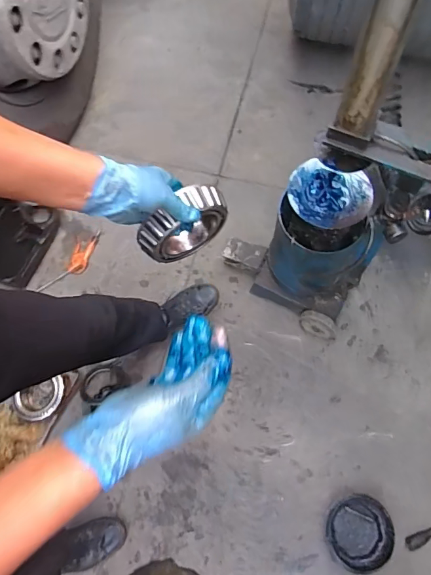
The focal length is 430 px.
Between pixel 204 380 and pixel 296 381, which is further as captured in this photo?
pixel 296 381

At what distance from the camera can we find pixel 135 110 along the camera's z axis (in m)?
1.604

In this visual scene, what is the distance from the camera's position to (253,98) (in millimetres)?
1613

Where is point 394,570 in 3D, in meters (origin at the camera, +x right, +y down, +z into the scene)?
(0.453, 0.710, 1.081)

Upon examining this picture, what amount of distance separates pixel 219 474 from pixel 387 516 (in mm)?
426

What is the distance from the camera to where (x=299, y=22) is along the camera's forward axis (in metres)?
1.321

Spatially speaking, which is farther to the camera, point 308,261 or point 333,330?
point 333,330

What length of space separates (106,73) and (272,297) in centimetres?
114.7

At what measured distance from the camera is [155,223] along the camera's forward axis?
1.847ft

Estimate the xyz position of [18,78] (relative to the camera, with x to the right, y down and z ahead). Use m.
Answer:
(-0.518, -0.552, 1.127)

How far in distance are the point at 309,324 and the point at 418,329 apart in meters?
0.349

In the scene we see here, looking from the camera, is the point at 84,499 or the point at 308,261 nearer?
the point at 84,499

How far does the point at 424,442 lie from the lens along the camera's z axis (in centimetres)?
113.2

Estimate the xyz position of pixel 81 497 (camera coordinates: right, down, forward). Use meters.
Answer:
(-0.097, 0.153, 0.320)

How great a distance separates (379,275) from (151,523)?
3.114 feet

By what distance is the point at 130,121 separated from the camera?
1.585m

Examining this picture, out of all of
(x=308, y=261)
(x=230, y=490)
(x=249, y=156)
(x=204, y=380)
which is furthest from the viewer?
(x=249, y=156)

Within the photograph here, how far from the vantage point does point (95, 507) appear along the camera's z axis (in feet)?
3.645

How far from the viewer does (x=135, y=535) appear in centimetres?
108.1

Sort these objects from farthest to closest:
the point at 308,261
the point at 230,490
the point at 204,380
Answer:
1. the point at 230,490
2. the point at 308,261
3. the point at 204,380

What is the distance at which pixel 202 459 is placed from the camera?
1.143 meters

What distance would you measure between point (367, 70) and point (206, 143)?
39.56 inches

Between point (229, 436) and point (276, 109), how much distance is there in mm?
1166
